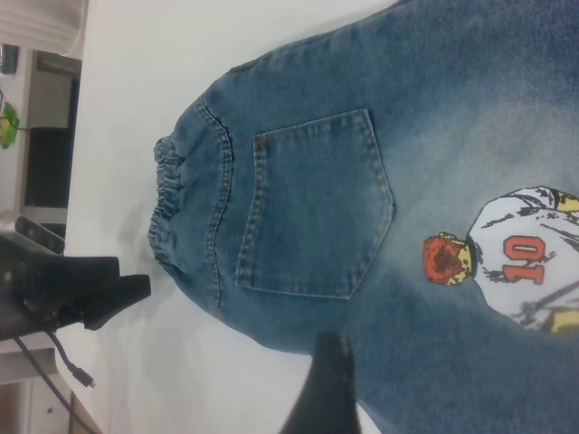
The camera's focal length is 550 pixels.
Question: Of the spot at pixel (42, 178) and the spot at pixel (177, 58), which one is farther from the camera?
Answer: The spot at pixel (42, 178).

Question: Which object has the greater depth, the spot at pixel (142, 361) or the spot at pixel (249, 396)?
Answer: The spot at pixel (142, 361).

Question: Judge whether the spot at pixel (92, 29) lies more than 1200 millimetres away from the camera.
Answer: No.

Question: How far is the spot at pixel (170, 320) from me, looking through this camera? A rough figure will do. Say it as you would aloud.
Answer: Five hundred twenty-five millimetres.

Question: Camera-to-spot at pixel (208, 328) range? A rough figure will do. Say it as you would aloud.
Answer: Four hundred seventy-four millimetres.

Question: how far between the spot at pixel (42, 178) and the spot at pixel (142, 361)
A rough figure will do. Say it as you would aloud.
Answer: One thousand forty-two millimetres.

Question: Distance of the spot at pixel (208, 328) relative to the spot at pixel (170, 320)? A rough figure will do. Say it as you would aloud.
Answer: Sixty-six millimetres.

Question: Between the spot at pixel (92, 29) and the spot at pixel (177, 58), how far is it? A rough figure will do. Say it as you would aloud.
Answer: Two hundred seventeen millimetres.

